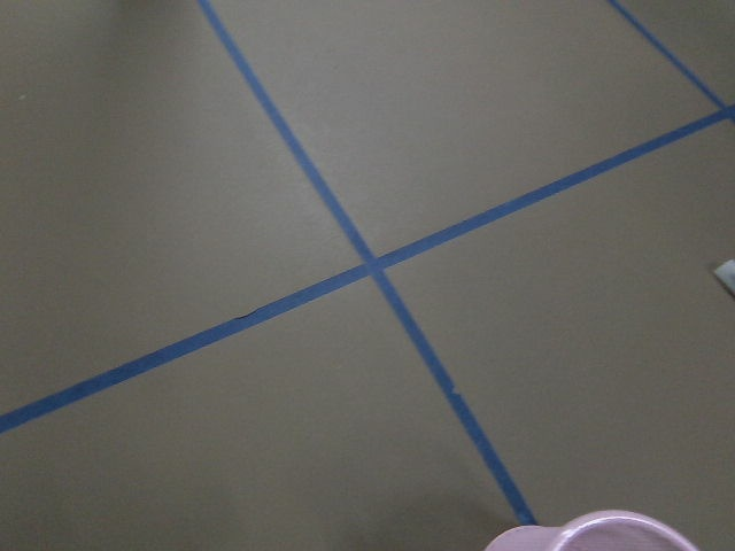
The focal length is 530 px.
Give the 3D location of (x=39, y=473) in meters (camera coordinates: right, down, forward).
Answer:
(-0.184, 0.110, 0.298)

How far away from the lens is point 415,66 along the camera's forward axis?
483mm

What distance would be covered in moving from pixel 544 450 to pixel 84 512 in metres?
0.274

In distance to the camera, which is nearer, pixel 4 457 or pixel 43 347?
pixel 4 457

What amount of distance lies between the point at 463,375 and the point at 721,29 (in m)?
0.509

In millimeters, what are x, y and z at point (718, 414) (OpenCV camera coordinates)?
(242, 95, 366)

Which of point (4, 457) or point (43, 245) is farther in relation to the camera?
point (43, 245)

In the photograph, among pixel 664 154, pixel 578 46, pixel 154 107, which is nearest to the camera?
pixel 154 107

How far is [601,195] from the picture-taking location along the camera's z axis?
44.1cm

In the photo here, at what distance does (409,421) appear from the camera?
1.107 ft

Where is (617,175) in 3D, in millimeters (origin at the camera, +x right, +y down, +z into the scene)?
(213, -88, 454)

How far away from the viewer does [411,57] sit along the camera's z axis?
487 mm

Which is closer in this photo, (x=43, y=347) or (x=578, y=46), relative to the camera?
(x=43, y=347)

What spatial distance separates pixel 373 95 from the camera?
0.459 metres

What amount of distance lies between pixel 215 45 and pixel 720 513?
1.692 feet

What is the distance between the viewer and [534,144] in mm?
458

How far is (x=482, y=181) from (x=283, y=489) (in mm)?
275

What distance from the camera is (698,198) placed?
0.454 meters

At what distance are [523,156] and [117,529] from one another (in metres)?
0.394

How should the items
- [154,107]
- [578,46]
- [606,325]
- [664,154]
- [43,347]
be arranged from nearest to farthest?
1. [43,347]
2. [606,325]
3. [154,107]
4. [664,154]
5. [578,46]

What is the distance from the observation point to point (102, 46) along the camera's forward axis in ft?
1.461

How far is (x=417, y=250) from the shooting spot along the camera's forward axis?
1.295ft

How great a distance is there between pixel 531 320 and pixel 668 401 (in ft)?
0.349
